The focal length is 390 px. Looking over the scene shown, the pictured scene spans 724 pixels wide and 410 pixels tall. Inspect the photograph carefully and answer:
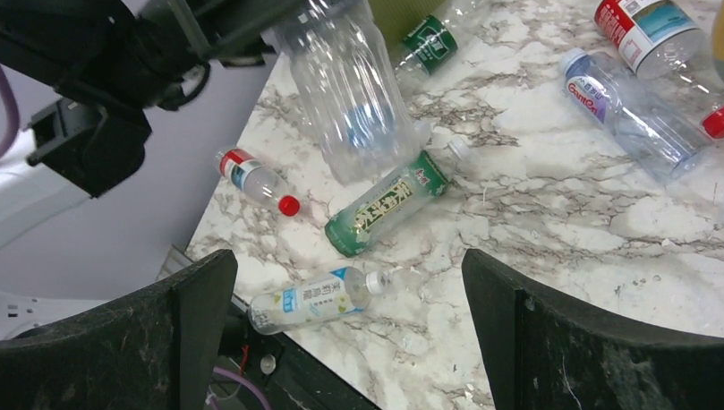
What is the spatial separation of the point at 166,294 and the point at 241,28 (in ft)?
0.615

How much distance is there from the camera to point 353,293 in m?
0.497

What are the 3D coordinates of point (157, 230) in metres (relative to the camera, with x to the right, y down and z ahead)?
(-0.417, 0.052, 0.787)

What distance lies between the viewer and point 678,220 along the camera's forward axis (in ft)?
1.254

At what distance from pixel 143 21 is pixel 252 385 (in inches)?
20.48

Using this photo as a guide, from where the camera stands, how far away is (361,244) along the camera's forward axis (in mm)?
523

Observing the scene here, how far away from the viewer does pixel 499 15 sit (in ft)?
1.850

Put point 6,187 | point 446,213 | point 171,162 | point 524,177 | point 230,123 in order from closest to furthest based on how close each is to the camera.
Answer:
point 6,187 → point 524,177 → point 446,213 → point 171,162 → point 230,123

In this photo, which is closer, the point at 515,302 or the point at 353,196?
the point at 515,302

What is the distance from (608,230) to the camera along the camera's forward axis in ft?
1.354

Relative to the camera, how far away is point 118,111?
1.001ft

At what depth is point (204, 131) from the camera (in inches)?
31.39

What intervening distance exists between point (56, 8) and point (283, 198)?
0.402 m

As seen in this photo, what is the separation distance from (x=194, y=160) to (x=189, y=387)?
76.7 cm

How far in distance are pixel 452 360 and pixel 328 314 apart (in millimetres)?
166

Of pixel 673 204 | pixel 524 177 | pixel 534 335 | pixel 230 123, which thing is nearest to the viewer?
pixel 534 335

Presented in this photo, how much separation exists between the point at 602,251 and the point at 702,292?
88mm

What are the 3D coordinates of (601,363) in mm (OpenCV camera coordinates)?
(40, 27, 64)

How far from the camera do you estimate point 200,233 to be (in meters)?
0.787

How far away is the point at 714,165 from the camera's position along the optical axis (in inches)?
14.97

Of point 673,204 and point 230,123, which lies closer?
point 673,204

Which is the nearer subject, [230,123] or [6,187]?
[6,187]

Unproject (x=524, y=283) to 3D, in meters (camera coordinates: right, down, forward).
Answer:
(0.044, 0.021, 0.104)
